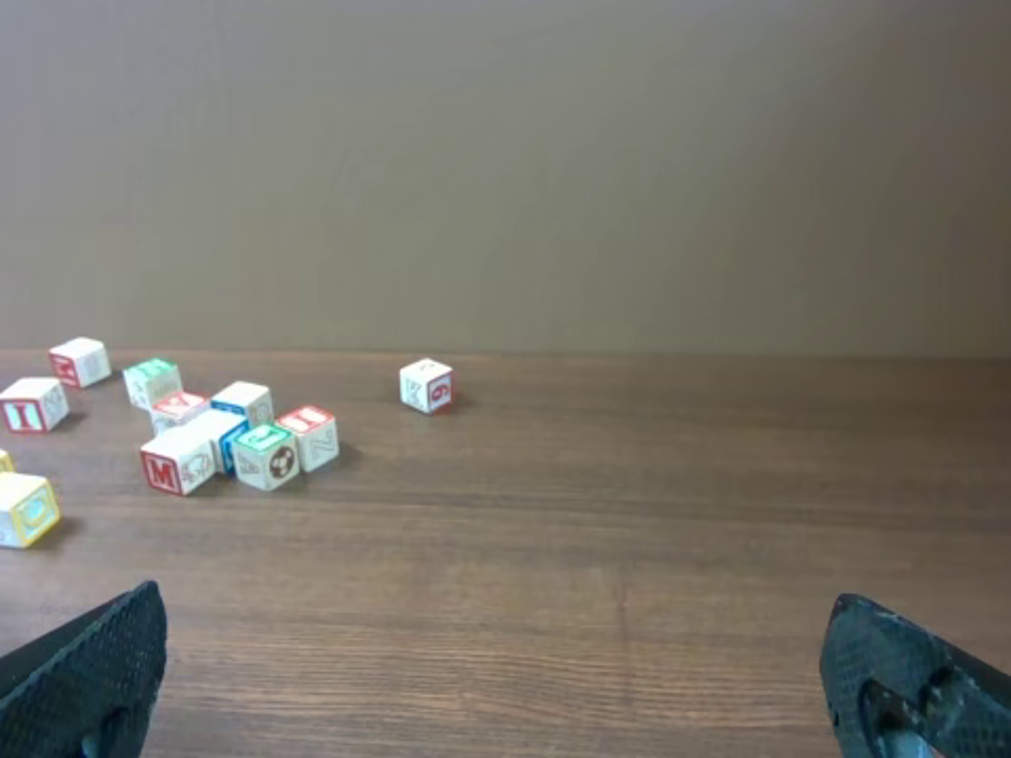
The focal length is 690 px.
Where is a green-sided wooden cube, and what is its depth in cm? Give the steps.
Pixel: (264, 445)
Edges: (260, 427), (272, 489)
Apparent size = √((272 - 260)² + (489 - 427)²) = 63 px
True size ≈ 4.0 cm
Depth = focal length · true size / apparent size = 690 · 4.0 / 63 = 43.8 cm
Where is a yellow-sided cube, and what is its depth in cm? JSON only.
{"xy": [11, 508], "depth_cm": 37.4}
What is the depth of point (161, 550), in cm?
38.3
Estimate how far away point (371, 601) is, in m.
0.349
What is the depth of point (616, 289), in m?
0.617
